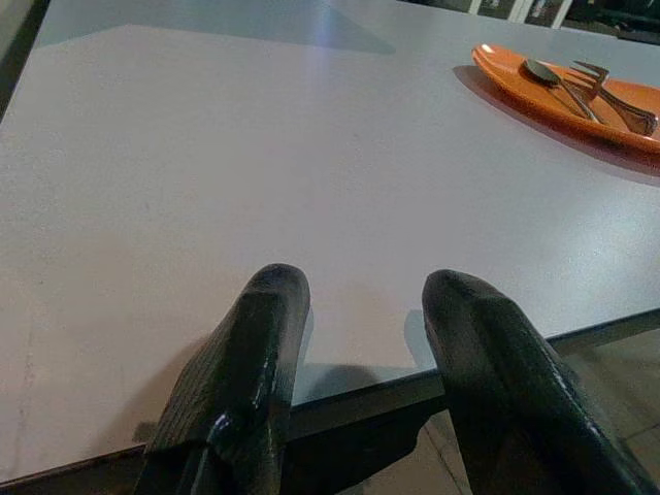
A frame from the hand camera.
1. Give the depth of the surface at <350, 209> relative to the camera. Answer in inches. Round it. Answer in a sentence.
Relative to the camera, the surface at <350, 209> sits at a depth of 7 in.
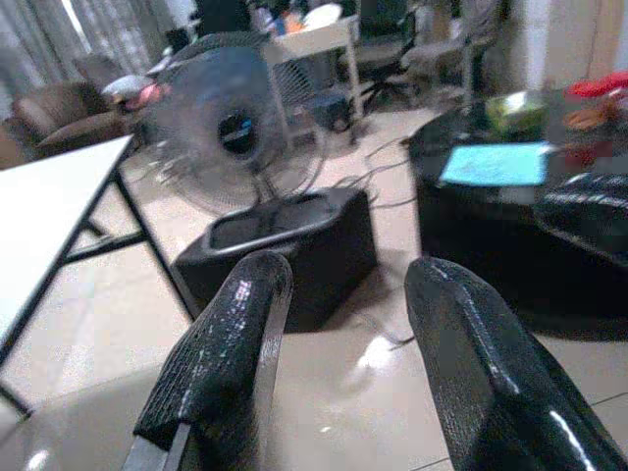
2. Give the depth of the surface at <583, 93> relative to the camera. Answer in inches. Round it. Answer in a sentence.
Relative to the camera, the surface at <583, 93> sits at a depth of 37 in.
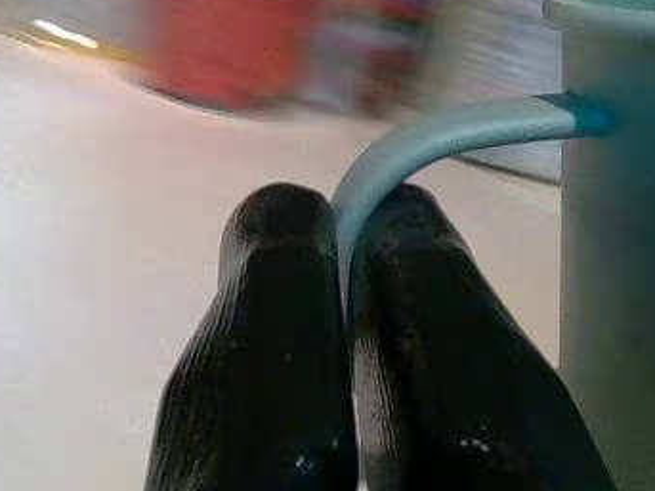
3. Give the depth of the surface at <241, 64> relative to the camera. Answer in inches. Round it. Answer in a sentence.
Relative to the camera, the surface at <241, 64> sits at a depth of 17 in.
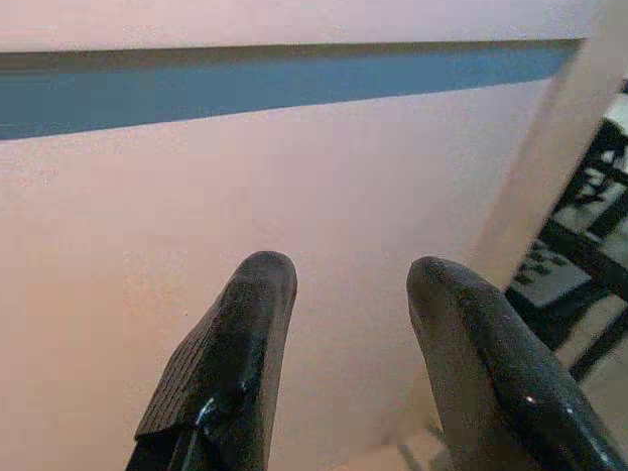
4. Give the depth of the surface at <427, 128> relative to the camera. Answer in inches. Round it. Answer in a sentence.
Relative to the camera, the surface at <427, 128> sits at a depth of 13 in.
